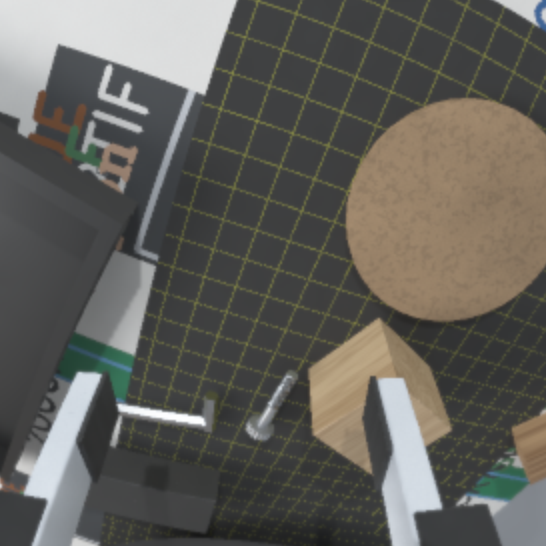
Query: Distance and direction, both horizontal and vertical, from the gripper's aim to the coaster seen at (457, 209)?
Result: right 8.7 cm / up 3.8 cm
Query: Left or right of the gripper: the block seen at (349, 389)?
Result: right
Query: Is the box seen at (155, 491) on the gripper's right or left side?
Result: left
